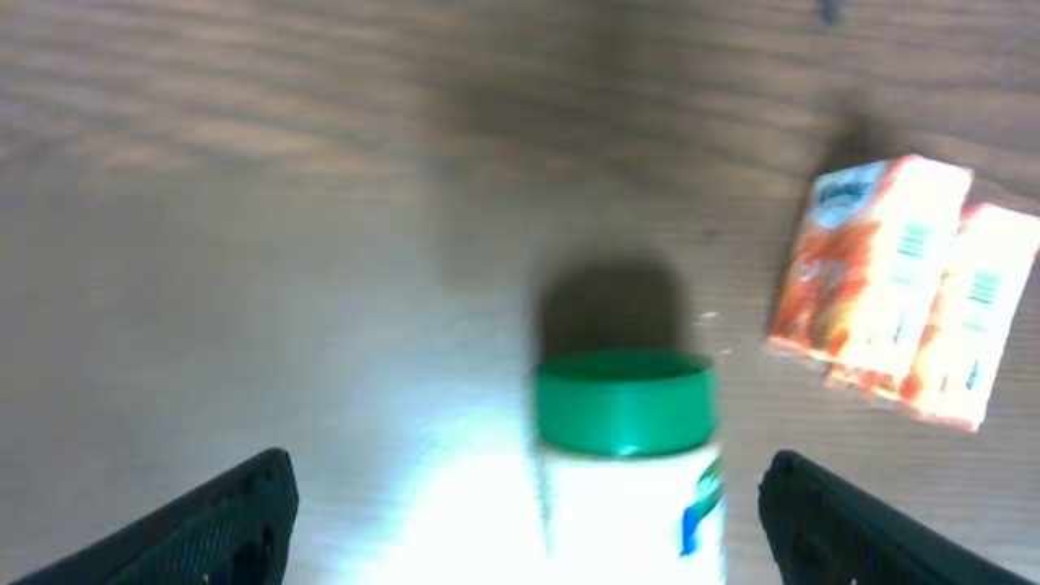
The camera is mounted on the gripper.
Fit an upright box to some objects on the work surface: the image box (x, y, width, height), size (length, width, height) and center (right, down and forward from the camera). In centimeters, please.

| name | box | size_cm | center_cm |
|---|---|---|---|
| orange and white box | [769, 156, 204, 236] | [7.7, 3.1, 5.3] | [12.2, -0.7, 19.7] |

